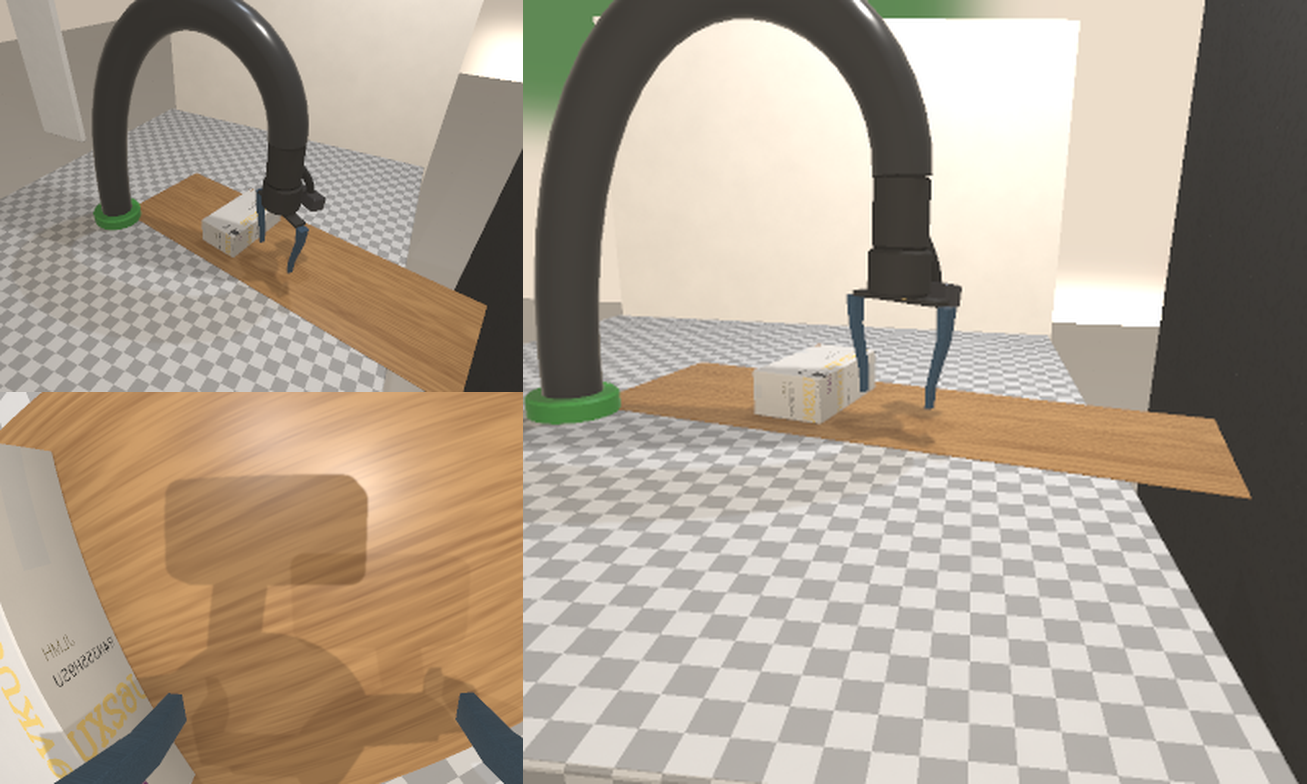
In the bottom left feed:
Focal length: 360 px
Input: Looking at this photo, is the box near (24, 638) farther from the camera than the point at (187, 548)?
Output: no
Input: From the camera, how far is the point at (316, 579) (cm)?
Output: 11.7 cm
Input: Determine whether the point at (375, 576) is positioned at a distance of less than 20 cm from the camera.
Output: yes
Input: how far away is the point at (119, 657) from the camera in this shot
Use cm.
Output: 13.2 cm
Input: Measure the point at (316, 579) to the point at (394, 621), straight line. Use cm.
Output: 3.1 cm
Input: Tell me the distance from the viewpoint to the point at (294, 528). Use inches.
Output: 4.5 in
